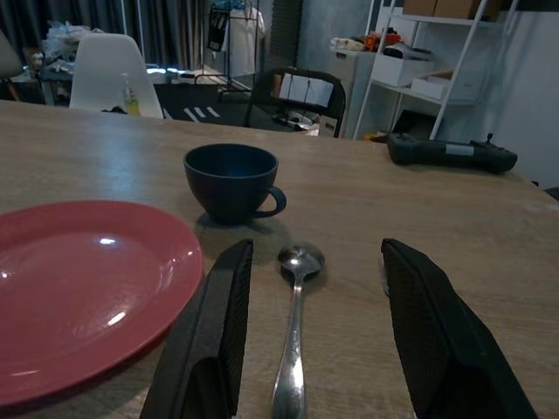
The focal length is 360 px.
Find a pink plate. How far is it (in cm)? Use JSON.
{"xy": [100, 274], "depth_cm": 27.9}
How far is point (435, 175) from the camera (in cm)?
56.0
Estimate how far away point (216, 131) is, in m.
0.65
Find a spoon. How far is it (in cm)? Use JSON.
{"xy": [301, 261], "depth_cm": 31.2}
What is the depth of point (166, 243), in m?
0.31
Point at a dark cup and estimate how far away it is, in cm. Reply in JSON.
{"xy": [245, 168], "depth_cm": 39.7}
